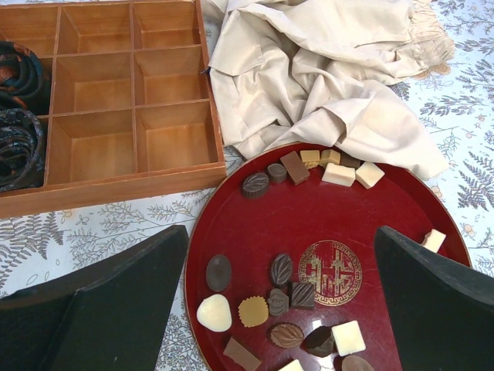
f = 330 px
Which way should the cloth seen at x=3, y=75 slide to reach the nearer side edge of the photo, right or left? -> Left.
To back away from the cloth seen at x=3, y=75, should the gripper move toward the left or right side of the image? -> Right.
